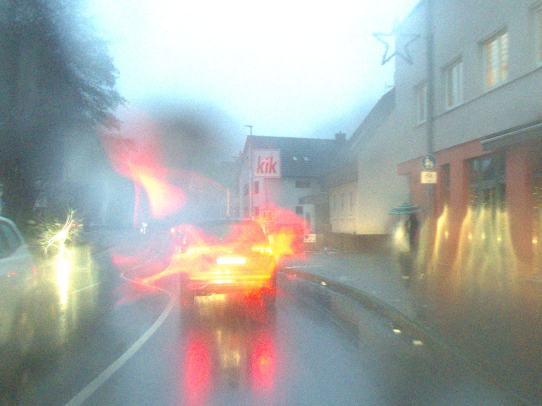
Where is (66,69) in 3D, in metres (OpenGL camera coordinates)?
(-11.17, 7.00, -39.93)

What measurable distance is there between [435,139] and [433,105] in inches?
40.2

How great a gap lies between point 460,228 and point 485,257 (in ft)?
4.96

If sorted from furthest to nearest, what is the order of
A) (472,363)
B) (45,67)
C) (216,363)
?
(45,67)
(216,363)
(472,363)

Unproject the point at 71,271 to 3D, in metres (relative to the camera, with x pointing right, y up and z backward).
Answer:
(-10.27, -3.36, -37.35)

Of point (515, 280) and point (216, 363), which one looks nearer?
point (216, 363)

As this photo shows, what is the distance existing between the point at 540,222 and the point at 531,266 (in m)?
0.95

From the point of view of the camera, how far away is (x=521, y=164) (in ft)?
50.2

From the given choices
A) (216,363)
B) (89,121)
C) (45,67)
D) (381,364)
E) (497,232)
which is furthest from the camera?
(89,121)

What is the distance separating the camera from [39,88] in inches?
1373

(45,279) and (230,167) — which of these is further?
(230,167)

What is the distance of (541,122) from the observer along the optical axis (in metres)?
13.7

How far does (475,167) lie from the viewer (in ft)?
62.4

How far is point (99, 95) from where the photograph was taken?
40991mm

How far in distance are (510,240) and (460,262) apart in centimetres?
355

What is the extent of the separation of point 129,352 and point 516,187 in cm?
1039

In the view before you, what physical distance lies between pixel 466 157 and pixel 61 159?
21.8m

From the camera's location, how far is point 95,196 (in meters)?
49.4

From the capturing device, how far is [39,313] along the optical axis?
8.24 m

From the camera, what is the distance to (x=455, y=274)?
19.5 metres

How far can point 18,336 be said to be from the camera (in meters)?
7.79

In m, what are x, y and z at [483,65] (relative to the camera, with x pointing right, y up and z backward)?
(5.44, 3.37, -17.74)
